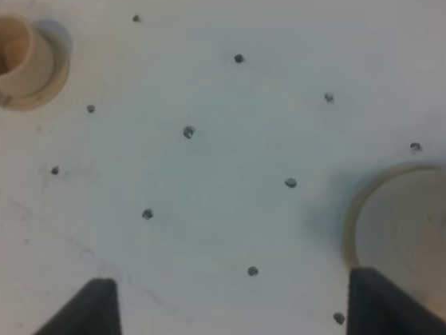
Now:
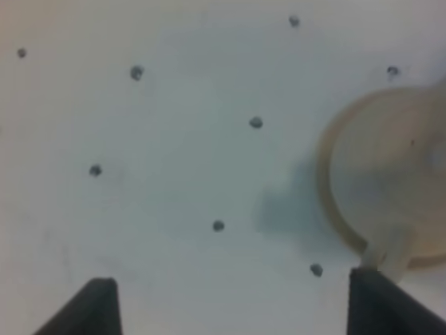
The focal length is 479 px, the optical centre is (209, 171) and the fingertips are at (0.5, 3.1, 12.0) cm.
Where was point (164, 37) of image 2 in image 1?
[214, 103]
